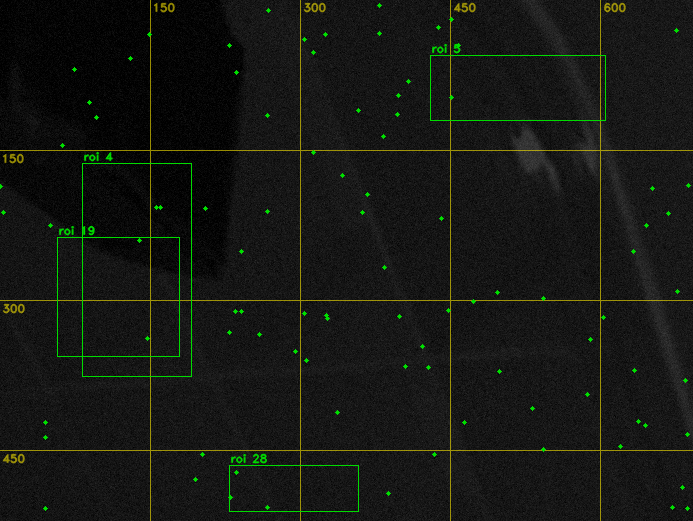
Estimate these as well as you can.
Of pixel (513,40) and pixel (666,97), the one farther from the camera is pixel (666,97).
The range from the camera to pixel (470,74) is 0.133 m.
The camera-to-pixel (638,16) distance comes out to 0.152 m.
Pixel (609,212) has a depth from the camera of 0.132 m.
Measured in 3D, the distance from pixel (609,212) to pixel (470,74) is 0.025 m.
